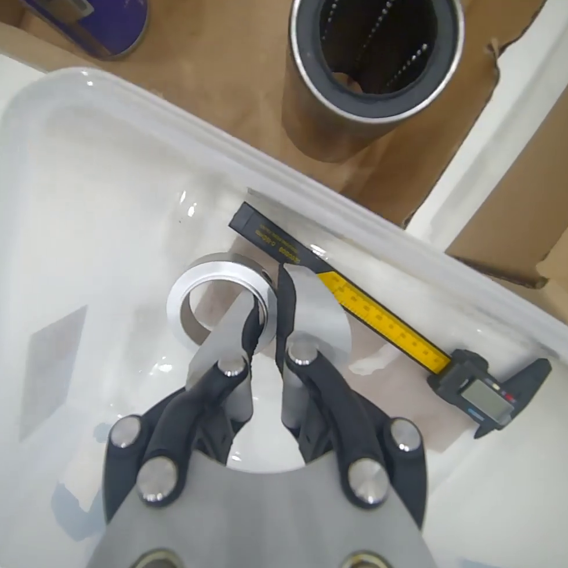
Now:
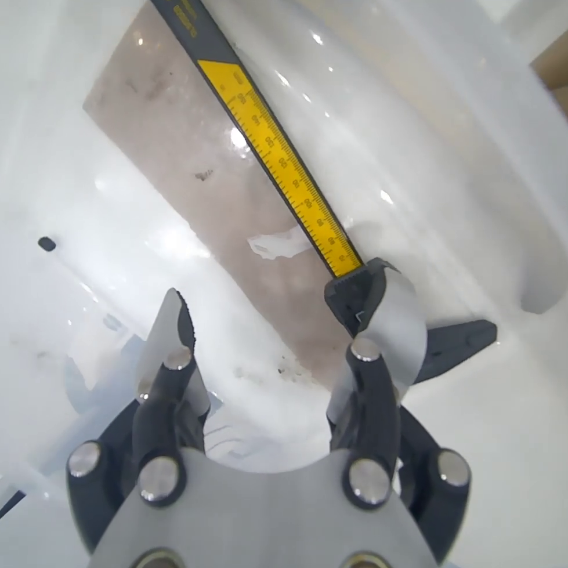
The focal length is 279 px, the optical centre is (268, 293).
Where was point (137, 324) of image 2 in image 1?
hidden
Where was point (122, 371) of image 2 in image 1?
hidden
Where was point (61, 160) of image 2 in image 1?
[131, 334]
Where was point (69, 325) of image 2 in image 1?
hidden
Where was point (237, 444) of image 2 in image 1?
hidden
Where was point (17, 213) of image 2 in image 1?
[81, 380]
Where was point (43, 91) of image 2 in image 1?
[112, 286]
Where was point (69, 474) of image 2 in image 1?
on the gripper
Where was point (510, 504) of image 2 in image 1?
[529, 502]
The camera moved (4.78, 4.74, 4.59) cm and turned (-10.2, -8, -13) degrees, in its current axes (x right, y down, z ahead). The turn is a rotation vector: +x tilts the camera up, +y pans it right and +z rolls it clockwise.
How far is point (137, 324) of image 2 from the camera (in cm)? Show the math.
Match in image 1: hidden, so can't triangulate
Depth by eye ~ 18.4 cm
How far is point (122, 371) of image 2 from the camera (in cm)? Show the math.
Match in image 1: hidden, so can't triangulate
Depth by eye ~ 20.8 cm
